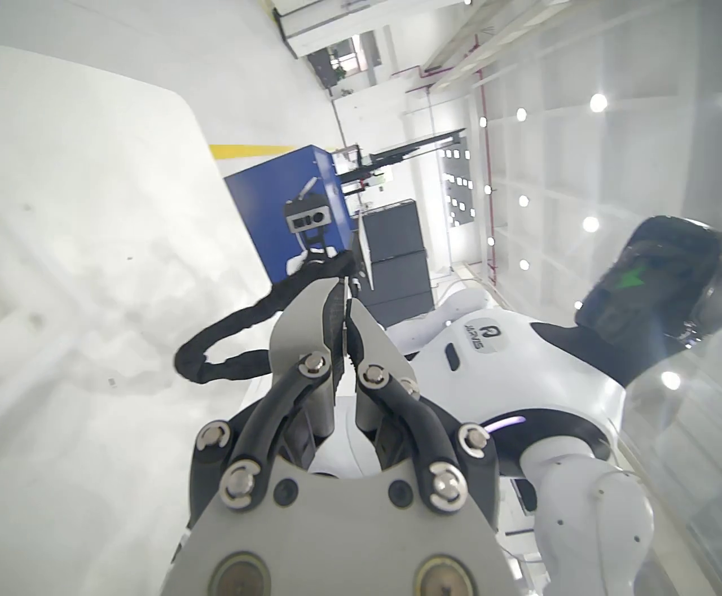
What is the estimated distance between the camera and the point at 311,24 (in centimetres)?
429.0

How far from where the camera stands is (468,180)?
610.0 cm

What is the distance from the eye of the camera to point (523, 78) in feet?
14.45

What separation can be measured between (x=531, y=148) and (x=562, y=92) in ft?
3.33

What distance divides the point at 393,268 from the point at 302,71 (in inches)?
172.13

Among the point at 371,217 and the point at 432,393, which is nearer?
the point at 432,393

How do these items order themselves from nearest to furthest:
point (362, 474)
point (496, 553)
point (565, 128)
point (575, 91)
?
1. point (496, 553)
2. point (362, 474)
3. point (575, 91)
4. point (565, 128)

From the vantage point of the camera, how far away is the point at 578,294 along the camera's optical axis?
15.432 feet

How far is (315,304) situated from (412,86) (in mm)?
7649

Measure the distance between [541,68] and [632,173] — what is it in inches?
89.40

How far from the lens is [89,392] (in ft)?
0.91

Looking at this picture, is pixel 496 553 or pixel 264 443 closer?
pixel 496 553

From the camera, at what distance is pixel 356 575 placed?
0.147ft

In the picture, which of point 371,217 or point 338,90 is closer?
point 371,217

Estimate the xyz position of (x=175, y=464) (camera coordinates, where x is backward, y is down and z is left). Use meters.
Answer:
(-0.356, 0.222, 0.233)

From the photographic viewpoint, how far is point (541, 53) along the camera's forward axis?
3.88m

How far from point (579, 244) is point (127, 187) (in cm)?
606.1

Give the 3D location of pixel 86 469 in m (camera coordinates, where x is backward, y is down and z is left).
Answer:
(-0.251, 0.170, 0.265)

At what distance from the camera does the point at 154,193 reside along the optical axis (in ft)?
1.44

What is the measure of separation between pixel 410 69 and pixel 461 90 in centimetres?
123.7

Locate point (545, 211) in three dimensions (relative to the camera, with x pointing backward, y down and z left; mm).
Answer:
(-4855, -1686, -3714)

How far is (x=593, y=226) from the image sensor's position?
13.416ft

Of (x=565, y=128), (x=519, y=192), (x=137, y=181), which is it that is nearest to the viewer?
(x=137, y=181)
